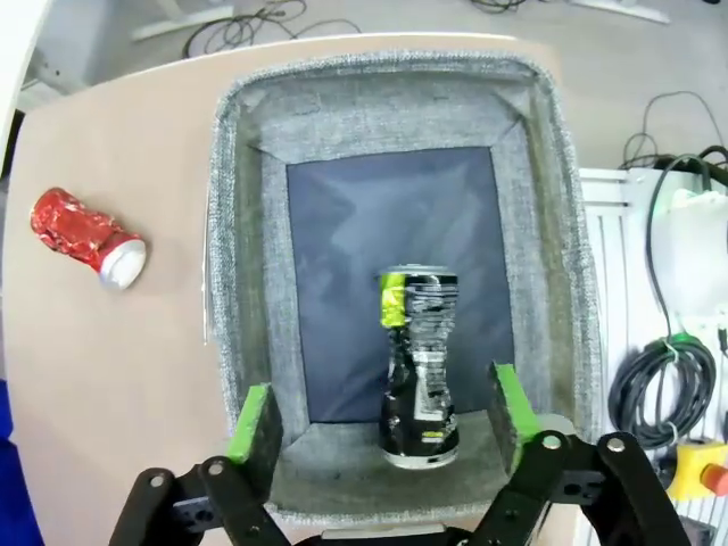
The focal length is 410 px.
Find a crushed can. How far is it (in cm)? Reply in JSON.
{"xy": [420, 381], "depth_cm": 25.3}
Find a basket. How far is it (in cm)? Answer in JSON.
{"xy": [233, 228], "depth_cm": 24.8}
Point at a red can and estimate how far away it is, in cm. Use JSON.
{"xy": [87, 236], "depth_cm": 29.2}
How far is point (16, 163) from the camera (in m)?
0.34
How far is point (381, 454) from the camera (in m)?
0.29
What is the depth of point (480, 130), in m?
0.29
